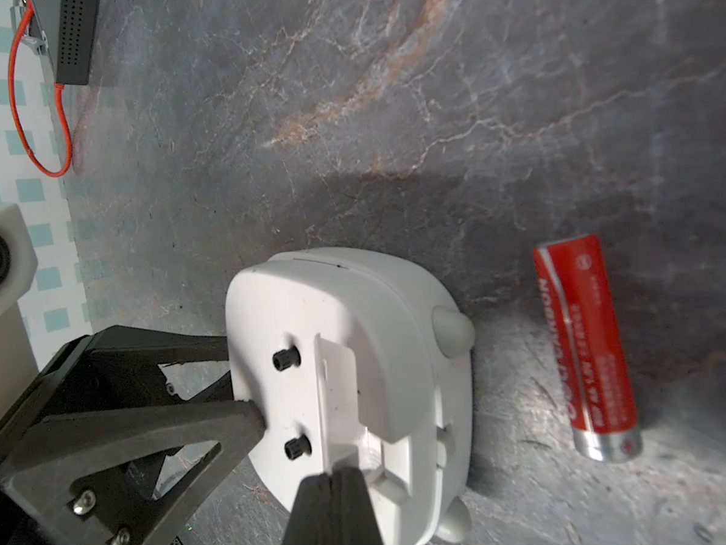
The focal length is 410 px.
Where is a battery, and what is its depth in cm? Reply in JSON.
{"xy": [572, 274], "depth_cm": 9.1}
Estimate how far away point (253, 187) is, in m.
0.202
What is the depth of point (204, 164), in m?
0.236
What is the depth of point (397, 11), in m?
0.125
